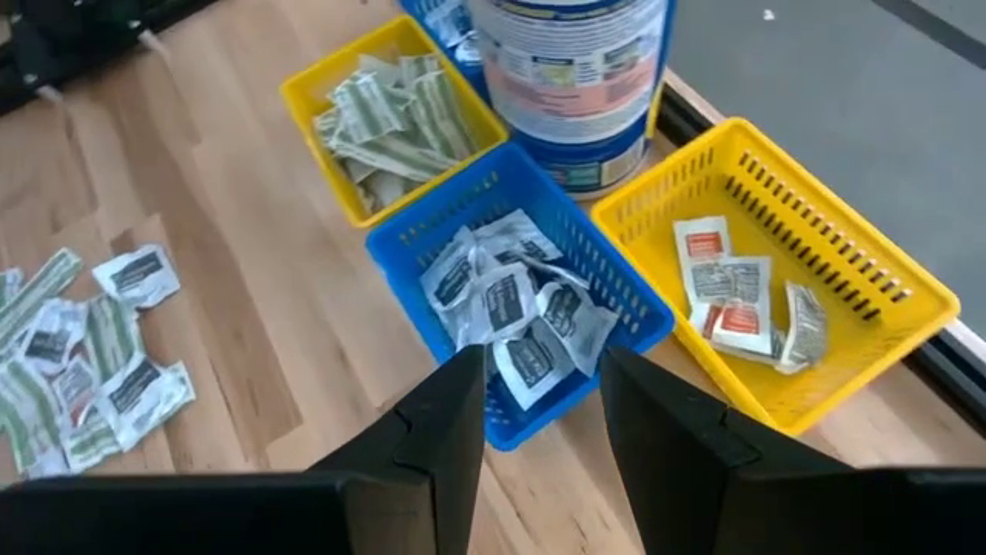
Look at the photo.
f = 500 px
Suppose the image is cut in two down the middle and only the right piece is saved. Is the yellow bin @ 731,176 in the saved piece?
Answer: Yes.
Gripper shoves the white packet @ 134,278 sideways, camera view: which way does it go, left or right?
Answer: Left.
